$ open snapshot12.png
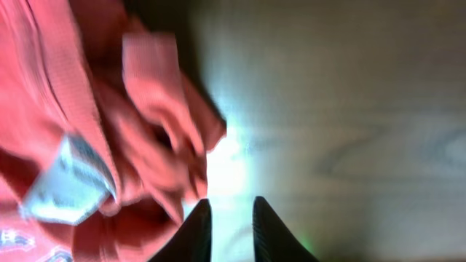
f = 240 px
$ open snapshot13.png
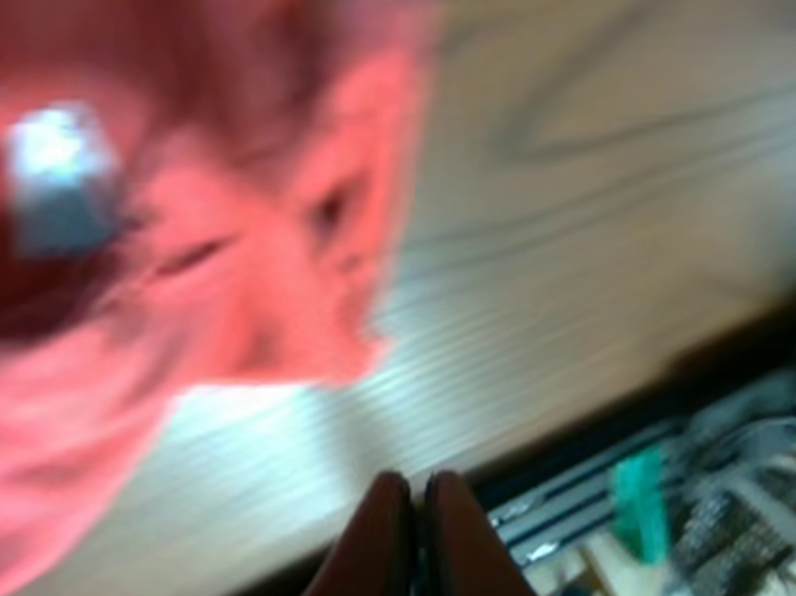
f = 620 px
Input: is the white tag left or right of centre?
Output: left
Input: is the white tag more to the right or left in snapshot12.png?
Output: left
